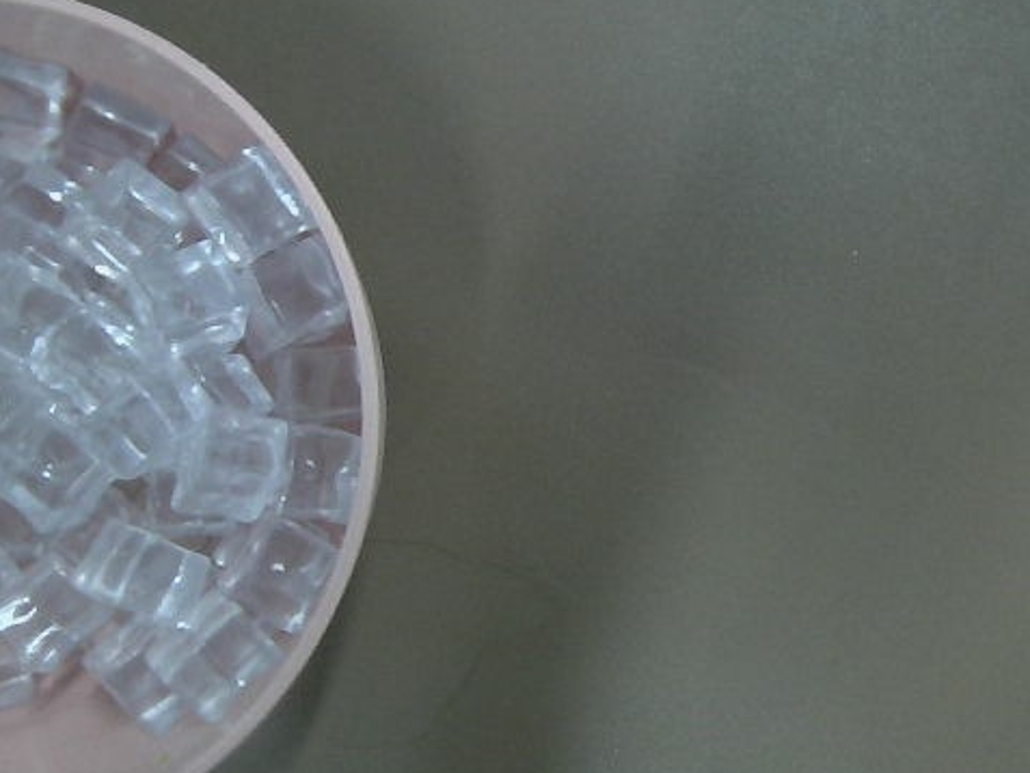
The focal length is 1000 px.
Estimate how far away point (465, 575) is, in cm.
31.7
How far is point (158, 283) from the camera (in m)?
0.261
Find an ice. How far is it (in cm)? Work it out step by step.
Pixel: (247, 206)
Opposite edges: (222, 167), (274, 246)
Span in the image = sqrt((274 - 222)^2 + (246 - 167)^2) = 95 px
Actual span: about 2.2 cm
Depth = focal length * actual span / span in the image = 1000 * 2.2 / 95 = 23.2 cm
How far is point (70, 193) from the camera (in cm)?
26.4
